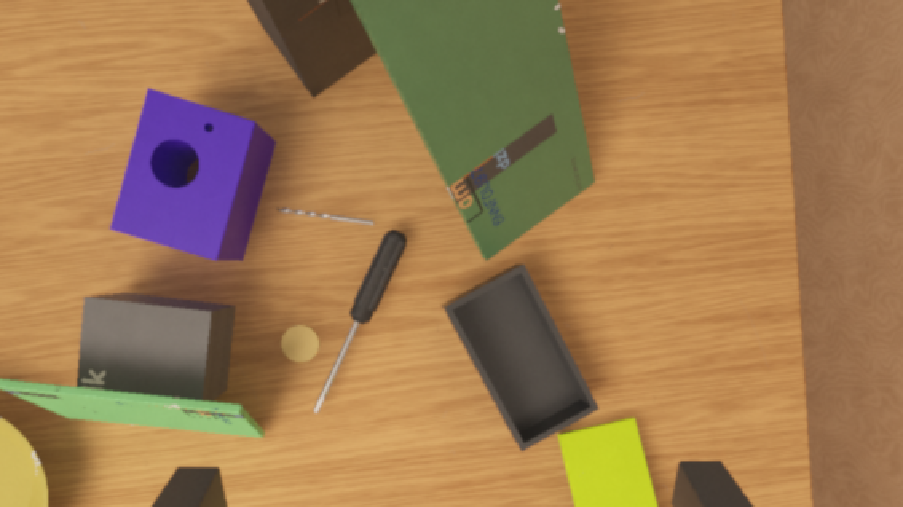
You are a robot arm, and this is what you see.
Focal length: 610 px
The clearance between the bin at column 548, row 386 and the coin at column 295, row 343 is 8cm.
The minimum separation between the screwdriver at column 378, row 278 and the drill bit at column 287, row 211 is 1cm.
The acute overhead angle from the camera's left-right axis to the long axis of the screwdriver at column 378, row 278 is 65°.
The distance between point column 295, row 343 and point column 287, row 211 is 8cm.
